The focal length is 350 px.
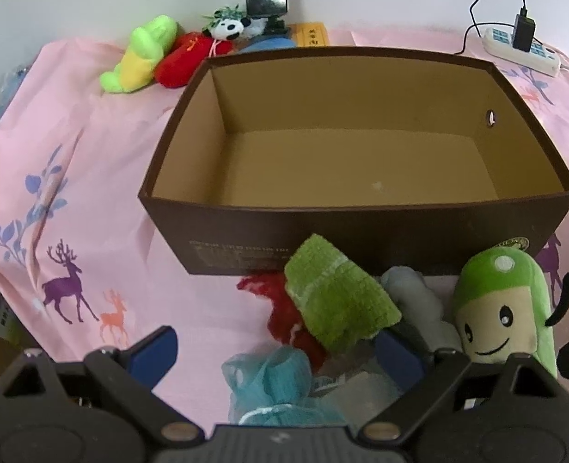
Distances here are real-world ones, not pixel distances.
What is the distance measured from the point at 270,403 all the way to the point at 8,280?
43.7 centimetres

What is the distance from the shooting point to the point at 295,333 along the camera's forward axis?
0.234 metres

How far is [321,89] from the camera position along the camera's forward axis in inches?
13.45

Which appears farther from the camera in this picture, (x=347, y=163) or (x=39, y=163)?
(x=39, y=163)

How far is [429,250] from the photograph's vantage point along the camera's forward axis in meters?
0.227

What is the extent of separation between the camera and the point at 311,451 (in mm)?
53

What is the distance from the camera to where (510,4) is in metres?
0.485

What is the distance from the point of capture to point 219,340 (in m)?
0.265

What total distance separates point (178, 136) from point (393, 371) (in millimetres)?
245

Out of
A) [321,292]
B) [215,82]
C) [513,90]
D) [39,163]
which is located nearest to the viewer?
[321,292]

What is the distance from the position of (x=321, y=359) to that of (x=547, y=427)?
18.4 cm

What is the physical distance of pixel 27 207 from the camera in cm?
40.6

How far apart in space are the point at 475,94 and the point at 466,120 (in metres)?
0.035

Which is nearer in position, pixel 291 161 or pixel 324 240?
pixel 324 240

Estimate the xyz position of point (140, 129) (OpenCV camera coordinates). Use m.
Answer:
(-0.210, -0.151, 0.456)

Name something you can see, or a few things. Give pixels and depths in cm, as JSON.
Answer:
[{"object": "ribbed green towel", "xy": [336, 296], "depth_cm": 19.5}]

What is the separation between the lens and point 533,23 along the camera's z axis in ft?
1.372

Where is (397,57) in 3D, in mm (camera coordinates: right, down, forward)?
(115, -179, 305)
